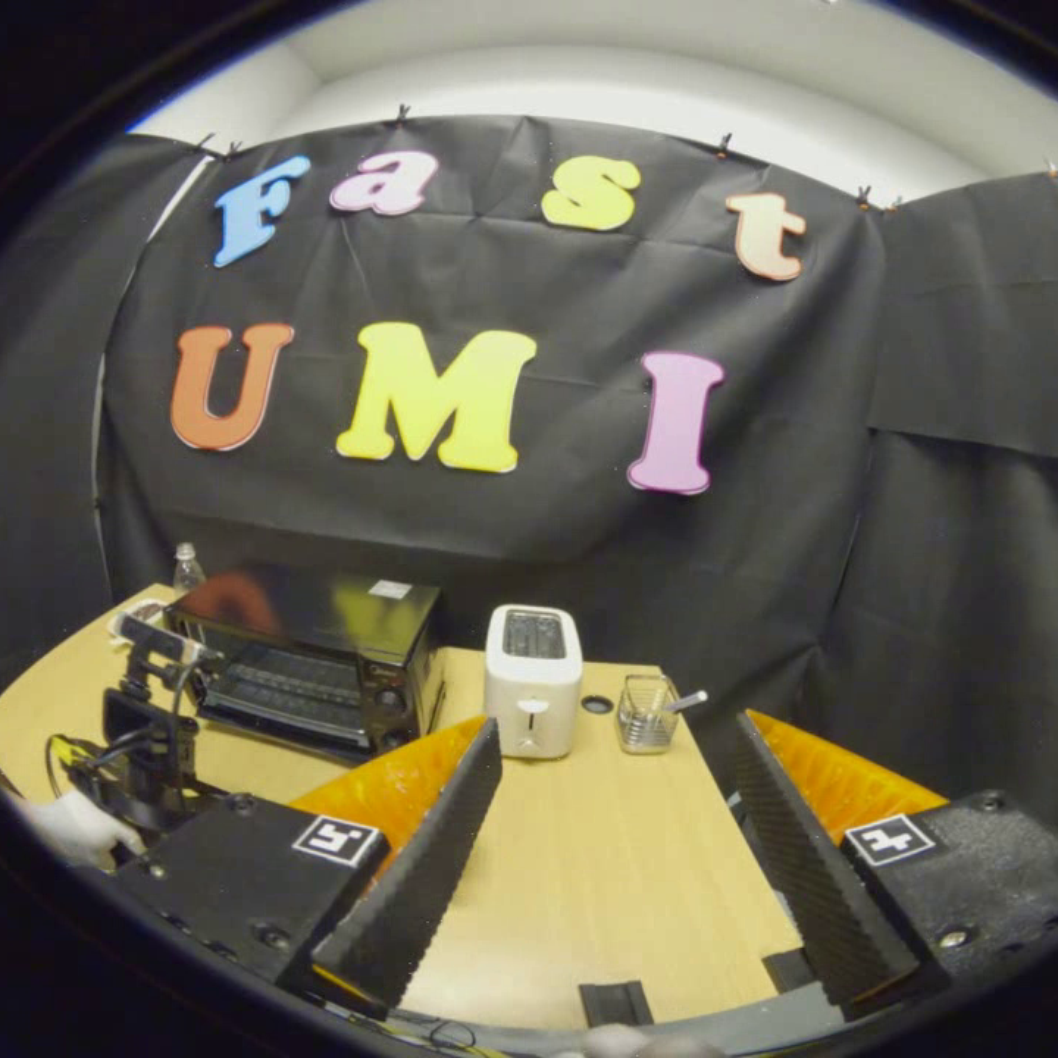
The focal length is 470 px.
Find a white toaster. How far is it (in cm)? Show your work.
Position in the image: (532, 648)
Edges: (485, 681), (581, 681)
Span in the image = 581 - 485 = 96 px
Actual span ≈ 10.9 cm
Depth = focal length × actual span / span in the image = 470 × 10.9 / 96 = 53.4 cm
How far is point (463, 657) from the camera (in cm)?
74.7
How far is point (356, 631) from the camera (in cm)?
46.4
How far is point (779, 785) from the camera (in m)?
0.095
